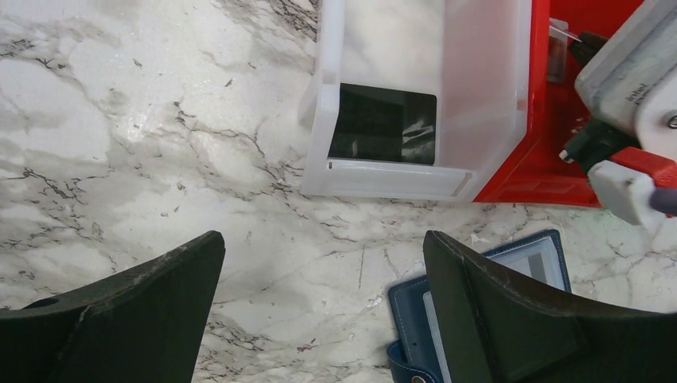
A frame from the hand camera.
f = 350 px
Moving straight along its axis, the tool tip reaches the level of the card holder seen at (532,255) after 2in.
